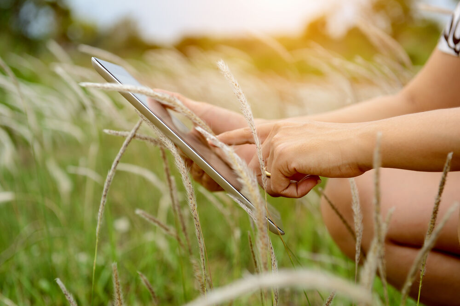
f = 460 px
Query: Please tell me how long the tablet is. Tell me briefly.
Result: Judging from the image, the tablet is about 23.9 cm long.
